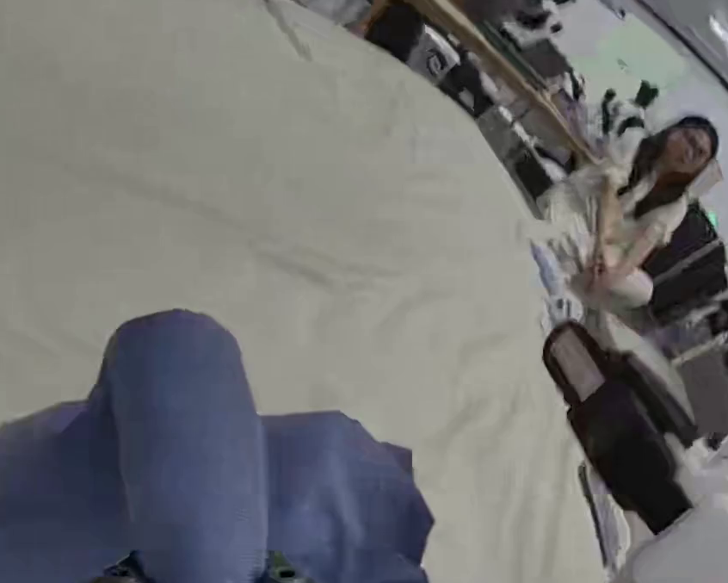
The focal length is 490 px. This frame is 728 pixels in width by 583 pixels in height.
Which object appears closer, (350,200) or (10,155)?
(10,155)

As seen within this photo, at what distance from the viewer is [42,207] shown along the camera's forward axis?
30.7cm

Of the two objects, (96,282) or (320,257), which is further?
(320,257)

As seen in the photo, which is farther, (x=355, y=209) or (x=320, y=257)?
(x=355, y=209)

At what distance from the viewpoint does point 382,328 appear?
544mm

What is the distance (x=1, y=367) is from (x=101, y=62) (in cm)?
38.3

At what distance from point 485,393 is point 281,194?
0.375 m

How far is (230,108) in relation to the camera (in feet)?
1.874

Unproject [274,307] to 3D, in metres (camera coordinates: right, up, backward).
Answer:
(-0.080, -0.014, -0.434)

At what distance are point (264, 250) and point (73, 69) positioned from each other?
28.0cm

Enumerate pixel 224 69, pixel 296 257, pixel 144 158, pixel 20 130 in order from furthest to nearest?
pixel 224 69 > pixel 296 257 > pixel 144 158 > pixel 20 130

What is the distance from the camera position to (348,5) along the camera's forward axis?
130.3cm

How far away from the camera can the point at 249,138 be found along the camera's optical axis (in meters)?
0.562

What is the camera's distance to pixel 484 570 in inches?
18.87

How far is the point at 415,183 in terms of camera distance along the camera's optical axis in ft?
2.834

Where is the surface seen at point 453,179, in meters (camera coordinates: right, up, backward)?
(0.203, 0.239, -1.063)

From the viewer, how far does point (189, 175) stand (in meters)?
0.448

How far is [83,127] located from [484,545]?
59.4 centimetres

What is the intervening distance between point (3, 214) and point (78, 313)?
9.6cm

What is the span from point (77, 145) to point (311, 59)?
0.624 m

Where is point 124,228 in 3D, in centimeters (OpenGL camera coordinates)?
(-18.7, 5.3, -35.5)

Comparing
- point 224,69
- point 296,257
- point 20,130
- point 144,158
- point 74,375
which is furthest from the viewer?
point 224,69

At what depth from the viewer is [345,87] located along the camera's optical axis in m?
0.913
